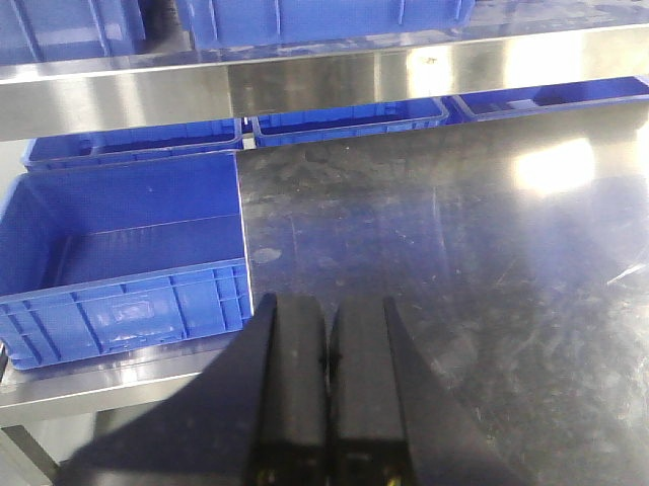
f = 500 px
Of point (560, 176) and point (628, 284), the one in front from the camera's view is point (628, 284).
Depth-wise, of point (554, 352) and point (124, 278), the nearer is point (554, 352).
Point (423, 87) lies at roughly 52.0 centimeters from the camera.
Point (367, 206) has a depth from the camera of 47.1 centimeters.
The estimated depth of point (369, 85) from the camera is 50.7 centimeters.
A string stretched from point (369, 85) to point (560, 176) would measure 20.9 centimeters.
The actual distance between point (554, 352) and point (628, 284) is close to 10.1 centimeters.
The distance of point (367, 206) from point (124, 278) is about 42.5 centimeters.
